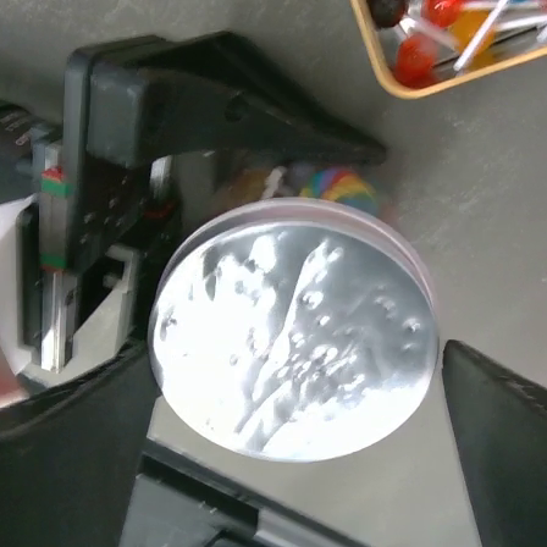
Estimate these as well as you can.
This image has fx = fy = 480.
Is the gripper's aim off the yellow tray near x=394, y=88 by no more than 0.04m? Yes or no?
No.
how far forward must the claw go to be level with the yellow tray near x=394, y=88
Answer in a sentence.
The gripper's remaining advance to be level with the yellow tray near x=394, y=88 is 0.060m.
Camera distance of the metal lid near x=294, y=342? Answer in a sentence.
The scene depth at the metal lid near x=294, y=342 is 0.133m.
